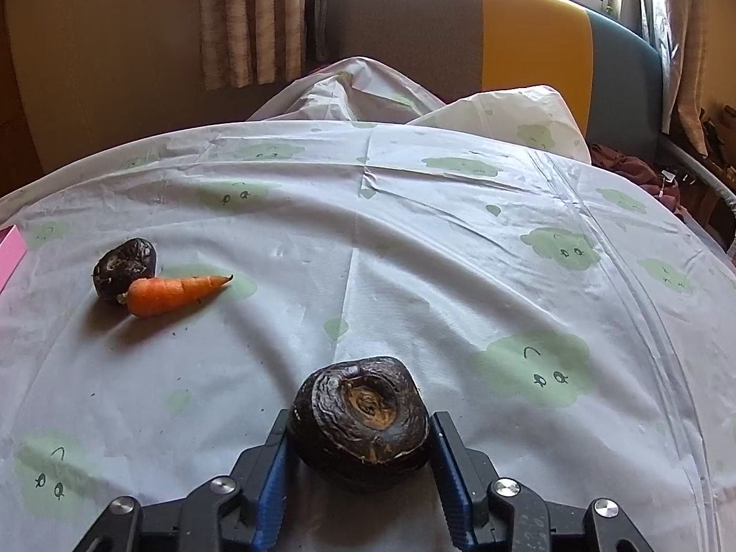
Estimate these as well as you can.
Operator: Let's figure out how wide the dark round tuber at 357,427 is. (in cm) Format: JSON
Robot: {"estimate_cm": 4}
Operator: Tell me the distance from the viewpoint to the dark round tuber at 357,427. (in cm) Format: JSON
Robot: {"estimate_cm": 10}
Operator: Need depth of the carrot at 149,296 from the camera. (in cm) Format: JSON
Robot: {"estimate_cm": 15}
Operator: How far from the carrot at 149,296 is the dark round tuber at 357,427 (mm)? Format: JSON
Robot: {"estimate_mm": 127}
